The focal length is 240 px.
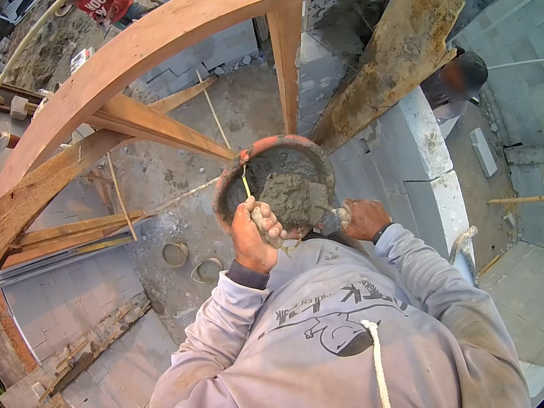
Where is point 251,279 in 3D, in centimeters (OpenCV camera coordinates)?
(-3.0, 11.2, 34.7)

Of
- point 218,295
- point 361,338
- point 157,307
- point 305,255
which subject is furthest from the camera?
point 157,307

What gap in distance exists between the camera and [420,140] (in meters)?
0.551

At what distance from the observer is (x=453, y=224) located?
21.84 inches

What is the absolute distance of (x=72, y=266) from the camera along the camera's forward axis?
5.139 ft

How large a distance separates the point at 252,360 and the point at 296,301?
0.141 metres

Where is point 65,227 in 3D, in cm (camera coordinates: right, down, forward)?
(-131.4, 15.4, 112.4)

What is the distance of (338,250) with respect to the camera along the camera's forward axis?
1.739 ft

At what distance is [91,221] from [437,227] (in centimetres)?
204.5

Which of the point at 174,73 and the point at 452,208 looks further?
the point at 174,73

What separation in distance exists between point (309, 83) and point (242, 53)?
1777mm

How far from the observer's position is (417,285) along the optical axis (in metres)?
0.342

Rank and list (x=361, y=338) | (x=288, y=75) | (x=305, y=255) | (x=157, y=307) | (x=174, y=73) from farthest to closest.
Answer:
(x=157, y=307)
(x=174, y=73)
(x=288, y=75)
(x=305, y=255)
(x=361, y=338)

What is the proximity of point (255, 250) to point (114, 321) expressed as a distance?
234.5 centimetres

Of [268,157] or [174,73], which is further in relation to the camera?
[174,73]

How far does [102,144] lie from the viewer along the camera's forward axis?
1.386 feet

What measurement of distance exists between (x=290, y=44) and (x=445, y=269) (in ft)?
1.721

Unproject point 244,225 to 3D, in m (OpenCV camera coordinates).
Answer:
(-0.041, 0.032, 0.356)

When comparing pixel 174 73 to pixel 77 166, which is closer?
pixel 77 166

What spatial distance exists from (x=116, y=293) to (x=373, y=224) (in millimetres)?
2554

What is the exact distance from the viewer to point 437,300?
0.294 m

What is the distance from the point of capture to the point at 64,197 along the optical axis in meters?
1.614

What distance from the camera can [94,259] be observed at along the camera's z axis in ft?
6.084
